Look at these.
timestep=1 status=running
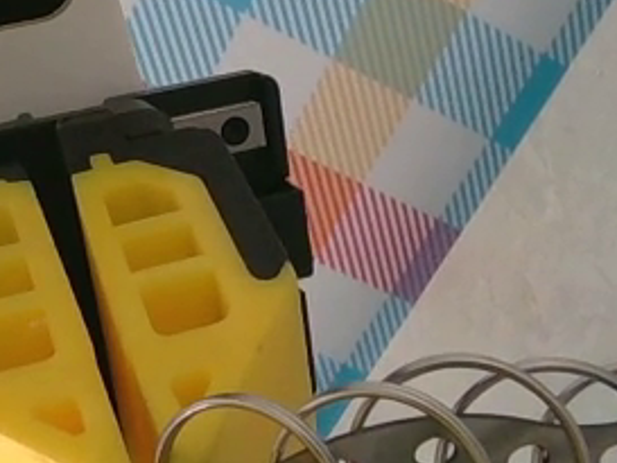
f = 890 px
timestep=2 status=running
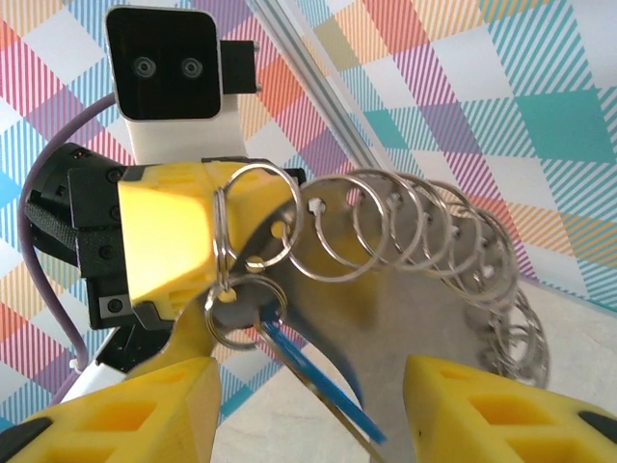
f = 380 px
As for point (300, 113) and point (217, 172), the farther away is point (300, 113).
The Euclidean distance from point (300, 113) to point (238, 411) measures 65.6cm.
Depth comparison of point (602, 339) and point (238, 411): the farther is point (238, 411).
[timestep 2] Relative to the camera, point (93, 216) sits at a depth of 14.7cm.
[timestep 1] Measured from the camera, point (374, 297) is 89.7cm away.
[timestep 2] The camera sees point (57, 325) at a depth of 72.4cm.
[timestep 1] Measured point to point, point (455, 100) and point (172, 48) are 26.2cm apart.
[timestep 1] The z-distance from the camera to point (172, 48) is 74.5cm.
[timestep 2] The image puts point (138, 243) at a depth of 9.9cm.
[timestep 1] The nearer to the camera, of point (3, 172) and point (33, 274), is point (33, 274).
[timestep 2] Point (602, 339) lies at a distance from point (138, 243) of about 62.3cm.
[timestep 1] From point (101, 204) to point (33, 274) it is 1.8cm.
